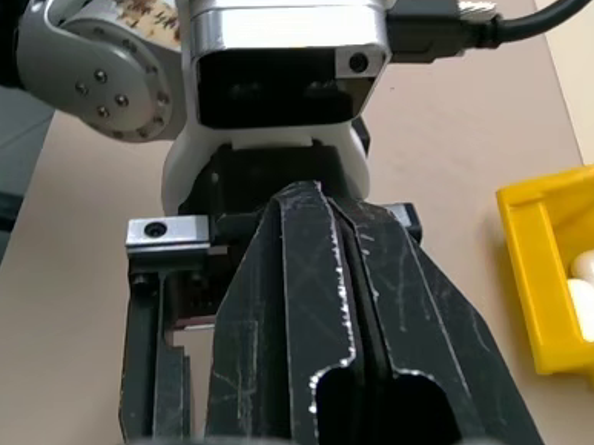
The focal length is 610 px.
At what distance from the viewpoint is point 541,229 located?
0.358m

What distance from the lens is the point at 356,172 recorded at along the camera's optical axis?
177 millimetres

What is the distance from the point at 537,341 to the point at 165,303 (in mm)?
257

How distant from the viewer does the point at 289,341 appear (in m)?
0.062

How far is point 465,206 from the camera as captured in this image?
1.331ft

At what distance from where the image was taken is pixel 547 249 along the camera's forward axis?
13.94 inches

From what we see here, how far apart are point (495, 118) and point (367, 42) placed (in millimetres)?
374

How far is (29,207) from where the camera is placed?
0.304 meters

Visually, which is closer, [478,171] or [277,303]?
[277,303]

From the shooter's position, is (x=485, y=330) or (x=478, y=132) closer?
(x=485, y=330)

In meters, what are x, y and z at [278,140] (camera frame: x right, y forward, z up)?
(-0.005, 0.156, 0.021)

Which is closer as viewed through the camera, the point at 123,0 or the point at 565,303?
the point at 123,0

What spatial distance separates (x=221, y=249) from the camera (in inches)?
5.68

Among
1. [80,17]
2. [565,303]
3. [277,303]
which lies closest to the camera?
[277,303]

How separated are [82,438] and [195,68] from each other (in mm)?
205

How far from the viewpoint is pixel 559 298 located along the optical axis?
1.122 ft

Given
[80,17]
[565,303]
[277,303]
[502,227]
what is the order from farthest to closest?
[502,227] → [565,303] → [80,17] → [277,303]

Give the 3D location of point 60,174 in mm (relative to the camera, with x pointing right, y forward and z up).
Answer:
(-125, 317, 26)

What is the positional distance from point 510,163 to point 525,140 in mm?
34

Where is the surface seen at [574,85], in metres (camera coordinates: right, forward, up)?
(0.247, 0.535, 0.122)

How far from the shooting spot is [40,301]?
0.287m
